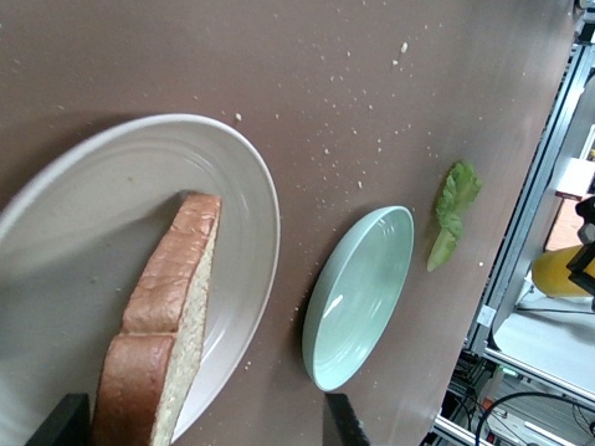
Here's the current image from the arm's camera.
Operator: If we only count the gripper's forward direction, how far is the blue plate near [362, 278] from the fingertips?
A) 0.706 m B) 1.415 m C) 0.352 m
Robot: C
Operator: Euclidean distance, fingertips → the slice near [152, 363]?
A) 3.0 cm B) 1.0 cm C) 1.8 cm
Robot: A
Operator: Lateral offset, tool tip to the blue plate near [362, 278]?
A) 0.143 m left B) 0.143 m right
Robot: B
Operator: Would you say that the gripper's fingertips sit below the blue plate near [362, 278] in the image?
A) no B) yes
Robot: B
